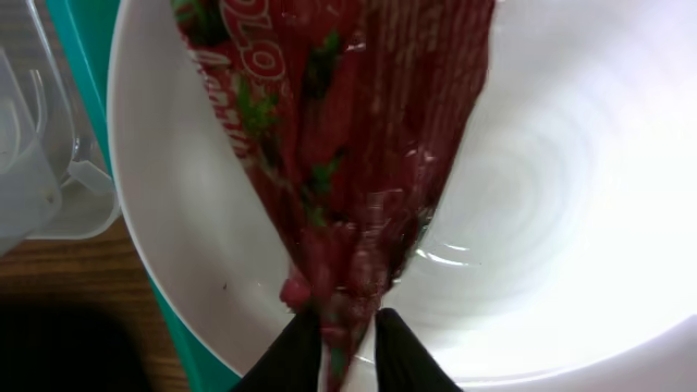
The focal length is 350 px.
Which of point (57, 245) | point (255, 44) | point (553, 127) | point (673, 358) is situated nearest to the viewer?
point (255, 44)

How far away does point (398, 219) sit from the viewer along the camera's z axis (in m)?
0.08

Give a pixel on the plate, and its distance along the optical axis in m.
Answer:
[545,186], 0.095 m

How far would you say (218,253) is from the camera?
110mm

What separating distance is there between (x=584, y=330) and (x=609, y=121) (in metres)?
0.07

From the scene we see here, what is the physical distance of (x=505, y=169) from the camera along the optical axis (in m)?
0.09

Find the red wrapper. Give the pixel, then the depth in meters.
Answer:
[349,142], 0.072 meters

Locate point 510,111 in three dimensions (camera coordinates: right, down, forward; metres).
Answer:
(0.039, -0.021, 0.087)

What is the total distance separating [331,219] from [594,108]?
0.07 m

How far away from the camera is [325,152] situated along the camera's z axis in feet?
0.24

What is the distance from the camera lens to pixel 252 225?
107 millimetres

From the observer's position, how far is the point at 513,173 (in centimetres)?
9.4

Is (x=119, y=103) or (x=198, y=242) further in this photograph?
(x=198, y=242)

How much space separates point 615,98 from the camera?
82 millimetres

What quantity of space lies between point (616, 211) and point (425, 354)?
0.07 meters

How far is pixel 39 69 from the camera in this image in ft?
0.31

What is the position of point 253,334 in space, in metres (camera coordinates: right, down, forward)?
(-0.033, 0.047, 0.121)

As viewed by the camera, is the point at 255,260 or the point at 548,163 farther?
the point at 255,260
